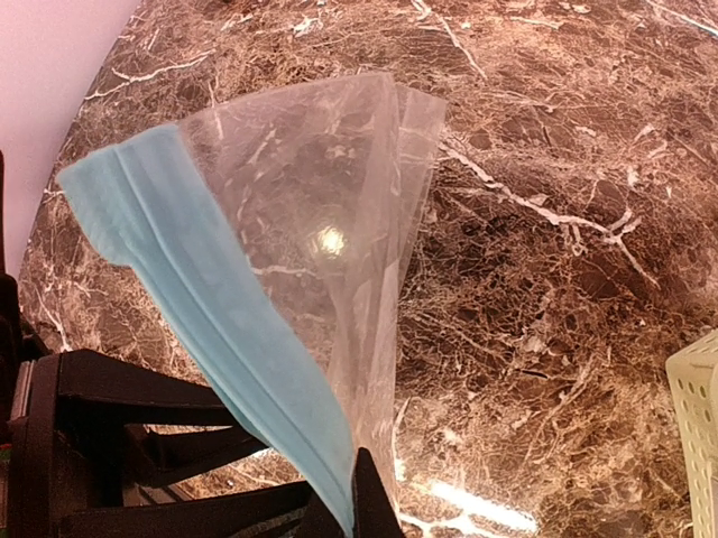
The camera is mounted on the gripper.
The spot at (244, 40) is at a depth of 36 centimeters.
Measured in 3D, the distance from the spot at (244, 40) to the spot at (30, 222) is 46 centimeters.
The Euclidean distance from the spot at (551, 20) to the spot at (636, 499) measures 37 centimeters.
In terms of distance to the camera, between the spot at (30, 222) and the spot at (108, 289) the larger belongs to the spot at (30, 222).
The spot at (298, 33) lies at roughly 33 centimeters from the camera.
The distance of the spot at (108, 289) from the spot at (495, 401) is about 39 centimeters.
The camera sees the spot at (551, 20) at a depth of 25 centimeters.
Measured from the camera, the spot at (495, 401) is 22 centimeters away.
